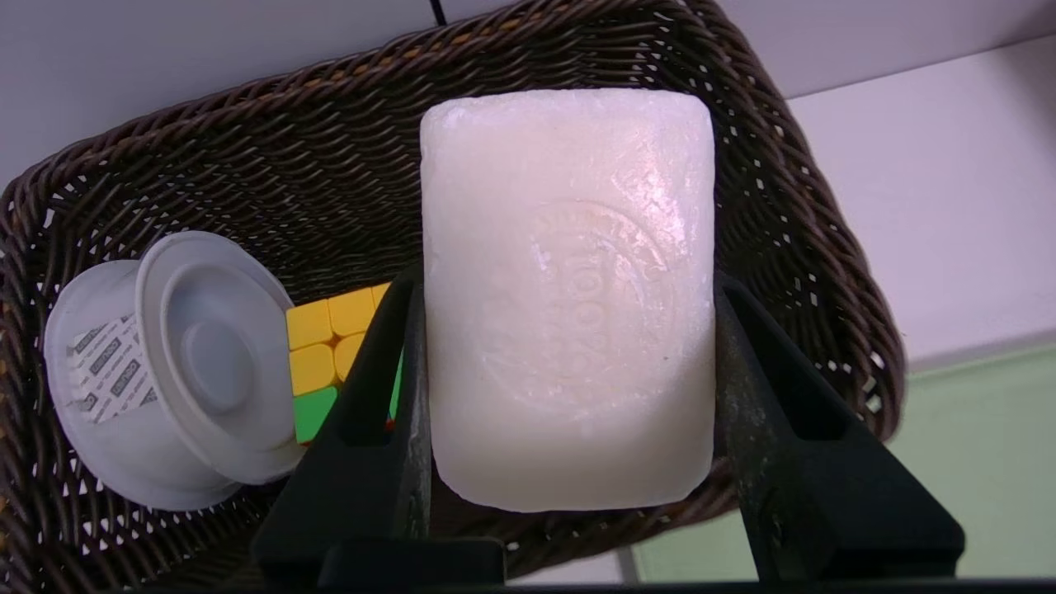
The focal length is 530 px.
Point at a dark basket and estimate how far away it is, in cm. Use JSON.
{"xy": [792, 205], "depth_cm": 18.0}
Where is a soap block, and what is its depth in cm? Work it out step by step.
Pixel: (569, 304)
Edge pixels: (566, 91), (575, 511)
Span in the image = √((575 − 566)² + (511 − 91)²) = 420 px
True span ≈ 8.8 cm
Distance = focal length × true span / span in the image = 530 × 8.8 / 420 = 11.1 cm
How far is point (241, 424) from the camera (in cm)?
20.5
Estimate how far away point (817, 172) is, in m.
0.179
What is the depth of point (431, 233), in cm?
11.5
